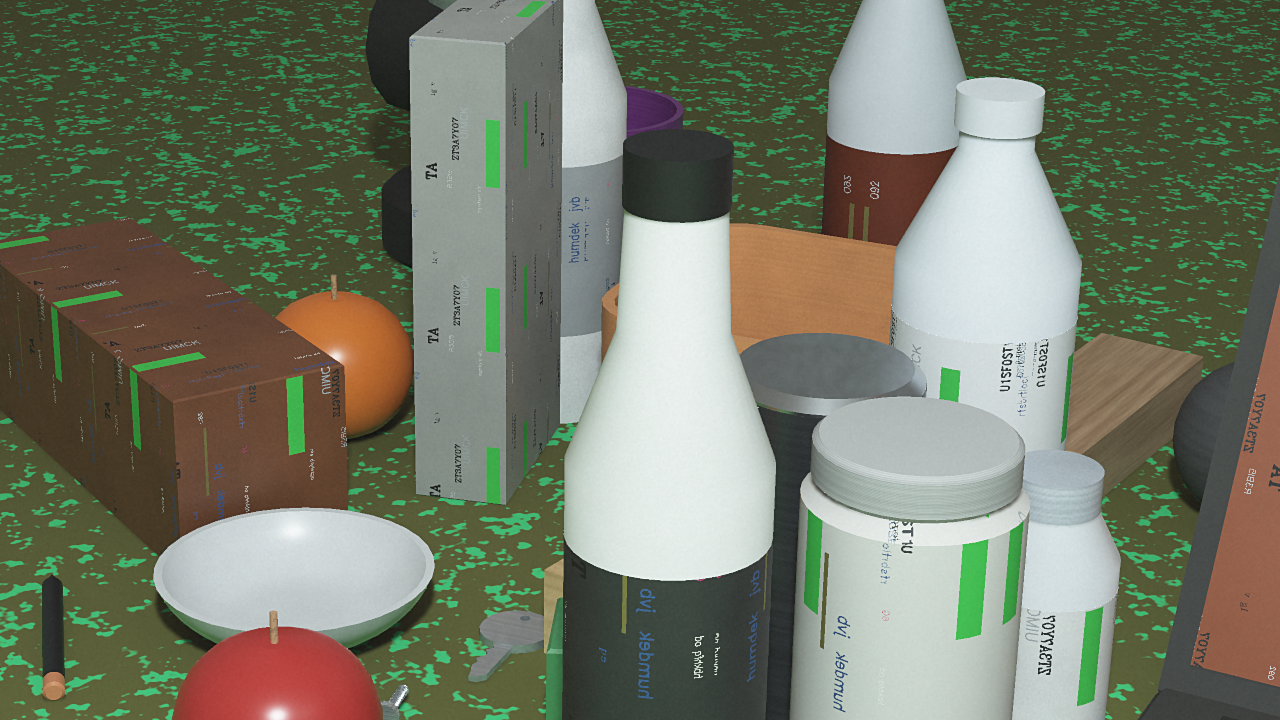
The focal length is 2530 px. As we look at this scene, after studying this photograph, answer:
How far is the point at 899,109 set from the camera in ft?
3.49

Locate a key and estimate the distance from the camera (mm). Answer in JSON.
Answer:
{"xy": [507, 640], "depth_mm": 899}

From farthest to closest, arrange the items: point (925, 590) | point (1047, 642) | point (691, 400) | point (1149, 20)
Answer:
1. point (1149, 20)
2. point (1047, 642)
3. point (925, 590)
4. point (691, 400)

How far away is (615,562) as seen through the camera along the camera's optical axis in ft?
2.30

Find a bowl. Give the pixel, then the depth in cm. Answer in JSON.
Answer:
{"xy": [295, 573], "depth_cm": 93.9}

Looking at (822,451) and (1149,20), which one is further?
(1149,20)

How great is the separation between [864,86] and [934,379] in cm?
23.1

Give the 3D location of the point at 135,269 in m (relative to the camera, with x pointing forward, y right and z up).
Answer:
(1.046, -0.208, 0.037)

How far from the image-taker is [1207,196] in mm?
1399

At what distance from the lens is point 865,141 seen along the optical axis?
42.29 inches

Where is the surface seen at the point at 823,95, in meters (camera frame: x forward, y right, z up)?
(1.572, 0.114, 0.164)

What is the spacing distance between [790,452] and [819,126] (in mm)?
724

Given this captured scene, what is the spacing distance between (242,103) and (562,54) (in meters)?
0.55

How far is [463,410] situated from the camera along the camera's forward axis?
99.9 centimetres

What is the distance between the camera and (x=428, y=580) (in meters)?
0.90

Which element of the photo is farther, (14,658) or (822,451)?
(14,658)

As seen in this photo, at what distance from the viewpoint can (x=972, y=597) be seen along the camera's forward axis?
2.447 feet

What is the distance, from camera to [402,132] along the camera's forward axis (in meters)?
1.48

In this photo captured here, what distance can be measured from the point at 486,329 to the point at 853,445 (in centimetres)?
26.4
